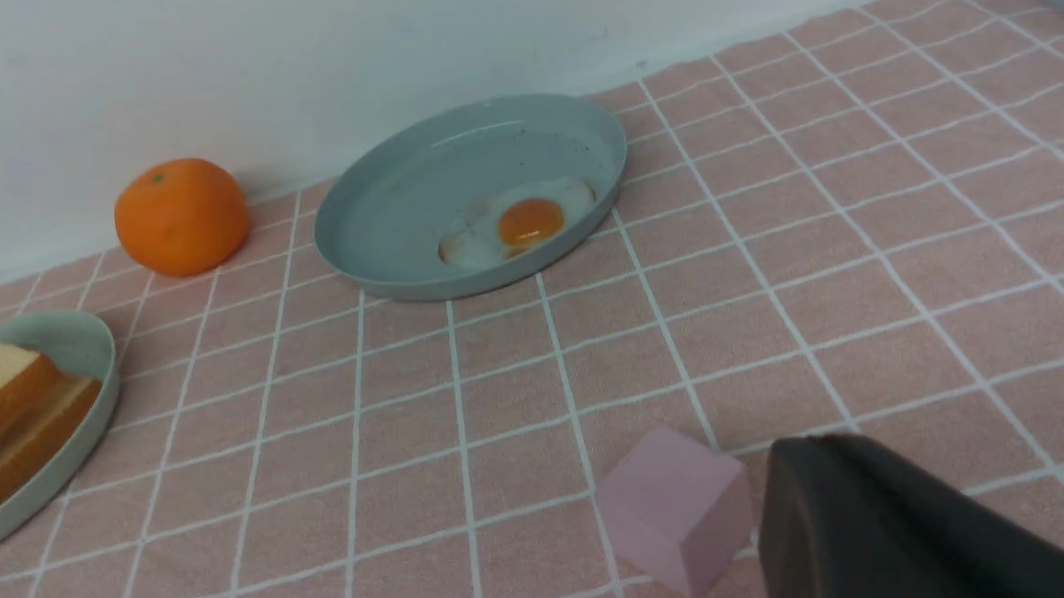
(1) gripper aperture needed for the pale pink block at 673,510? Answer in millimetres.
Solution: 50 millimetres
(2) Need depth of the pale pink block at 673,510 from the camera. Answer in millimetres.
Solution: 255 millimetres
